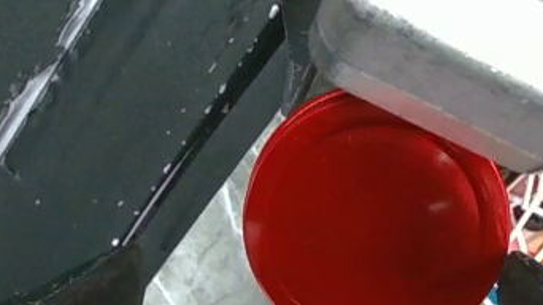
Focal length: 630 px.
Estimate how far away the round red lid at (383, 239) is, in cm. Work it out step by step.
Physical size ≈ 6.2 cm
Edge pixels: (252, 177), (487, 289)
Size in pixels = √((487 - 252)² + (289 - 177)²) = 260 px
Depth = focal length · physical size / size in pixels = 630 · 6.2 / 260 = 15.0 cm
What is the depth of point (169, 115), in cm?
26.2
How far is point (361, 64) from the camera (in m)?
0.08
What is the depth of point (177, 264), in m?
0.28
